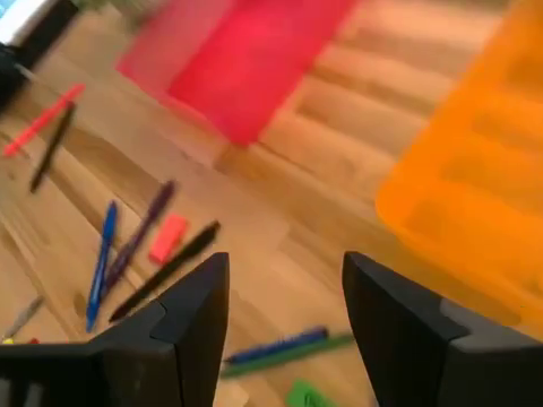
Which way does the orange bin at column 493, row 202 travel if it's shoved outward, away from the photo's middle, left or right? right
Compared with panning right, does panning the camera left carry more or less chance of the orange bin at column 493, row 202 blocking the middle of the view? less
